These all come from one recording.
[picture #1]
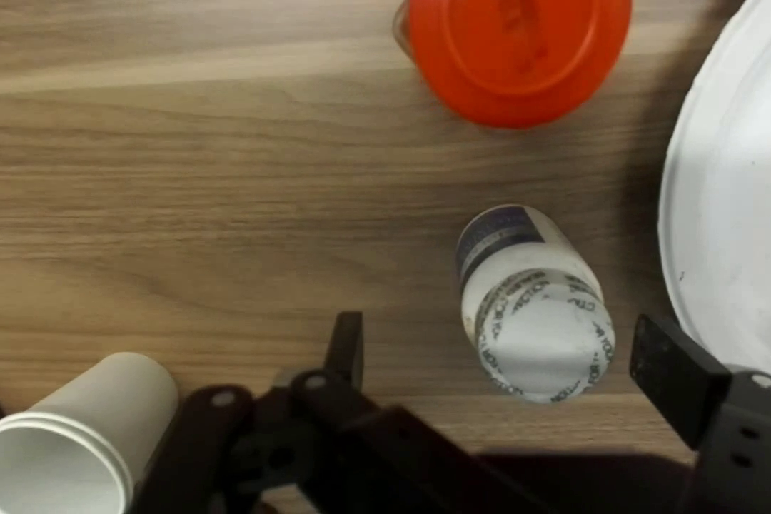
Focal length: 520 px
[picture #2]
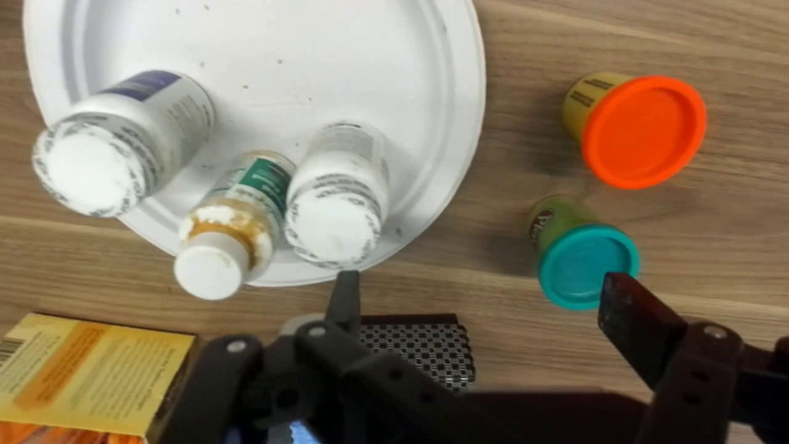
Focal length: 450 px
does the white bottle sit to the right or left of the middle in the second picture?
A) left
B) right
A
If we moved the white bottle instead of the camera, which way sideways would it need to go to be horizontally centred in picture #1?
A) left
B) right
A
